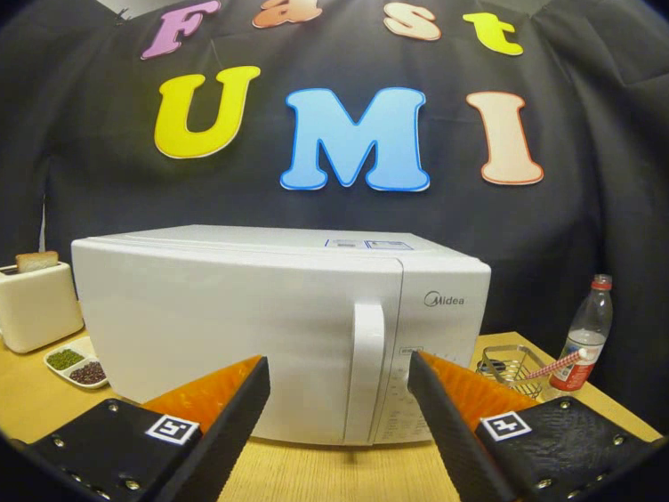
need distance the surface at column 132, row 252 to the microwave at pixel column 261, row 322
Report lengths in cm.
12.8 cm
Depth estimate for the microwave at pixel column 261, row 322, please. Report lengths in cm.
20.4 cm
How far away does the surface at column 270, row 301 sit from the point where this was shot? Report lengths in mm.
201 mm
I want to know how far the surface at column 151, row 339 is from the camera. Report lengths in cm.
21.6 cm
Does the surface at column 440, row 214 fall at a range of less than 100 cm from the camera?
yes
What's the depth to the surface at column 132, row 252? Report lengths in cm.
20.1 cm
